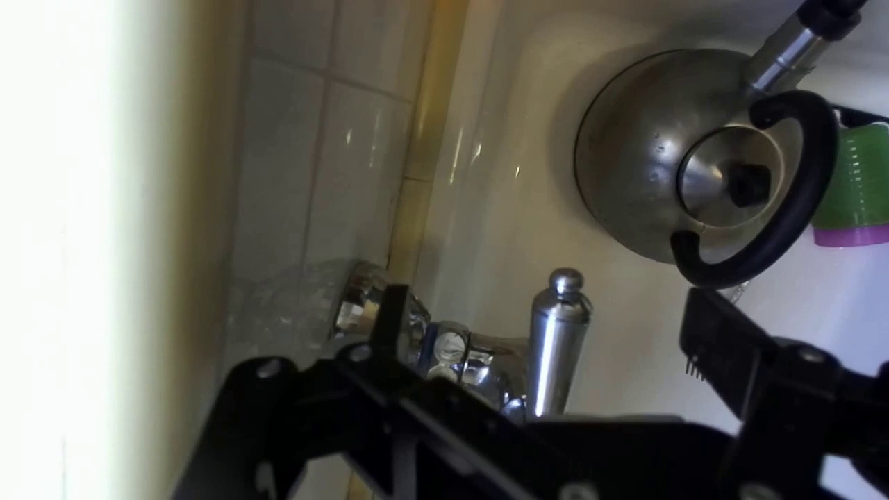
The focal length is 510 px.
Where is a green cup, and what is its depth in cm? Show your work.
Position in the image: (858, 181)
Edge pixels: (850, 128), (850, 246)
Apparent size = 246 - 128 = 118 px
Actual size: about 10.3 cm
Distance from the camera = focal length * actual size / apparent size = 510 * 10.3 / 118 = 44.5 cm
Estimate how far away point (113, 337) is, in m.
0.093
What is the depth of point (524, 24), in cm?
45.1
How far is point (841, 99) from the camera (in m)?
0.472
